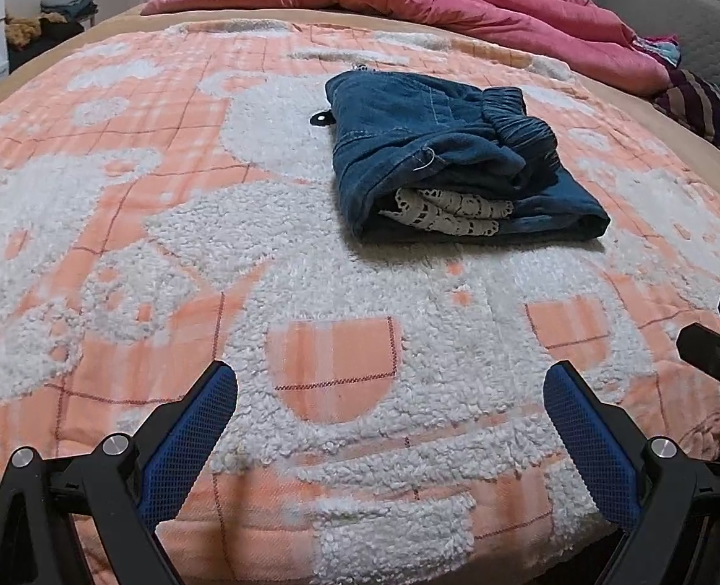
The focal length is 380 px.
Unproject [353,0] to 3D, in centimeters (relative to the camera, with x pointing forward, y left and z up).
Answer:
(81.2, 3.3, 78.5)

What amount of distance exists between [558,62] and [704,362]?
29.76 inches

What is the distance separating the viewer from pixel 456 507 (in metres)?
0.130

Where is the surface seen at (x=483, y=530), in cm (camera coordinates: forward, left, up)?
(12.7, -4.7, -9.8)

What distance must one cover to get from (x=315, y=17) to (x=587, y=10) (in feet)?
2.877

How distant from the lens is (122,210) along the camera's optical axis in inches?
7.66

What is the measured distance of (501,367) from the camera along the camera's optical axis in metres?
0.162

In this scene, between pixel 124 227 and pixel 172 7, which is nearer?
pixel 124 227

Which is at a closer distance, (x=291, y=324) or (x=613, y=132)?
(x=291, y=324)

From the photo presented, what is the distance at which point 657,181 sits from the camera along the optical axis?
1.114ft

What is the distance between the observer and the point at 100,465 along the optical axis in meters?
0.061

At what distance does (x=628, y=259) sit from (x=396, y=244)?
179 millimetres

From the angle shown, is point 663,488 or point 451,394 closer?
point 663,488

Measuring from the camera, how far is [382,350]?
0.162 m

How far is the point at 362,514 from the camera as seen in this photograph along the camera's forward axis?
12.7cm

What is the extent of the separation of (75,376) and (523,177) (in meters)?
0.271

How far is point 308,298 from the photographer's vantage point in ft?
0.572

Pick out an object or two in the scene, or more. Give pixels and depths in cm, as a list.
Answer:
- pants (451,166): 19.3 cm
